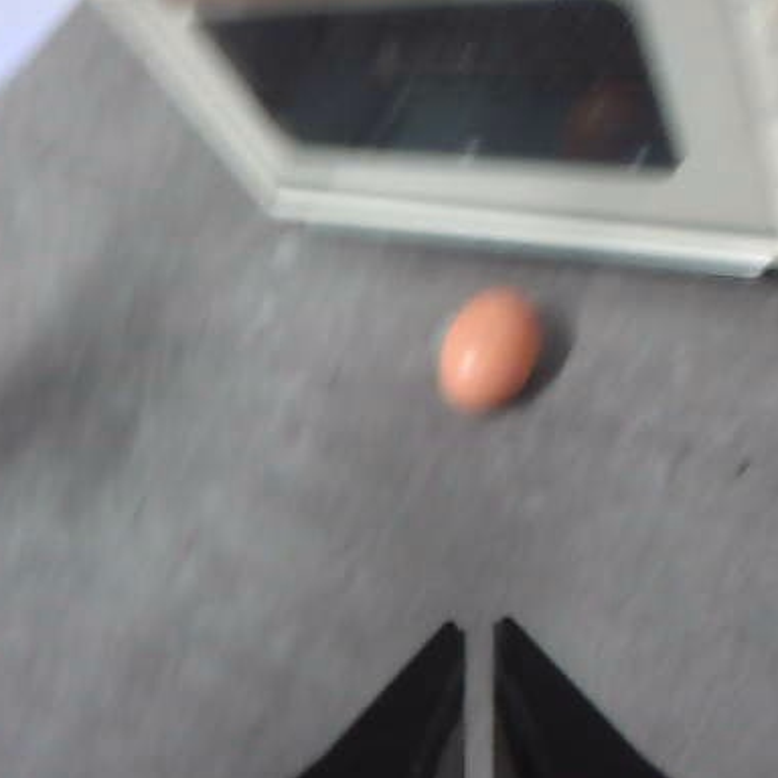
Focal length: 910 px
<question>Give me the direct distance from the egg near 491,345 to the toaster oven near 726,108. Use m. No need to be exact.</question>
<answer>About 0.14m</answer>
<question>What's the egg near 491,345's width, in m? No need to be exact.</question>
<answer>About 0.04m</answer>
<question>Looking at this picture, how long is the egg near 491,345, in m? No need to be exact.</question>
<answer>About 0.06m</answer>
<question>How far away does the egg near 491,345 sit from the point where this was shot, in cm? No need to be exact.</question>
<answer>About 40cm</answer>
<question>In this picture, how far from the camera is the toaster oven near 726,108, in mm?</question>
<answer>About 323mm</answer>
